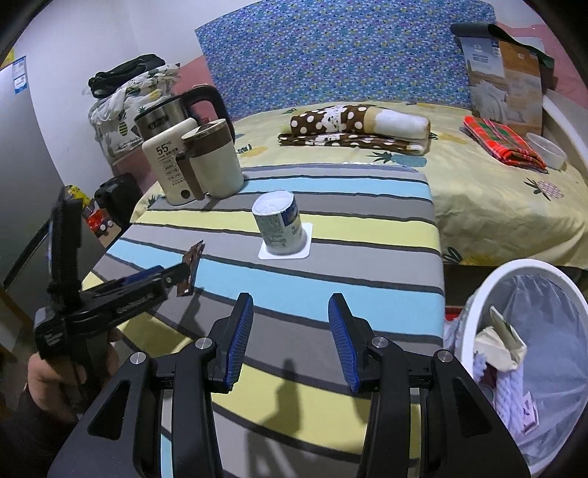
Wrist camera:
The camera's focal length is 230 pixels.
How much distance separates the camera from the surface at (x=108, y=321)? 11.2 cm.
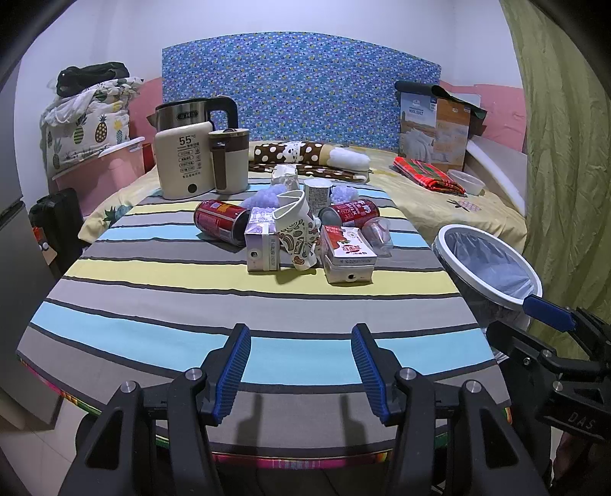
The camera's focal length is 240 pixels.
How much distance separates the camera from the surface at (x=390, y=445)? 12.2 cm.
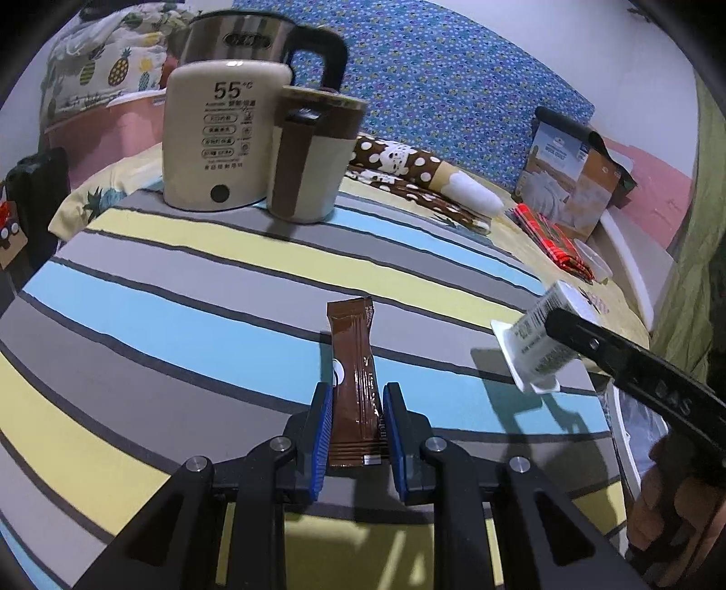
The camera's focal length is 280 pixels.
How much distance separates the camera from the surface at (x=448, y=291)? 25.8 cm.
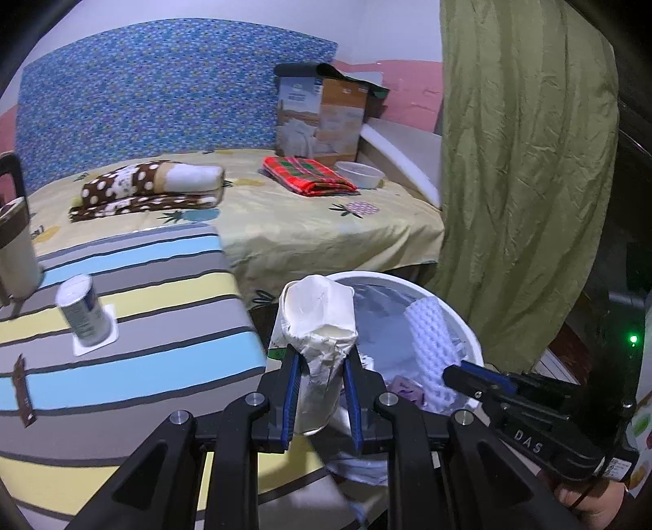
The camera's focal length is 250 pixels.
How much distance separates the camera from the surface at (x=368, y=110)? 114.9 cm.
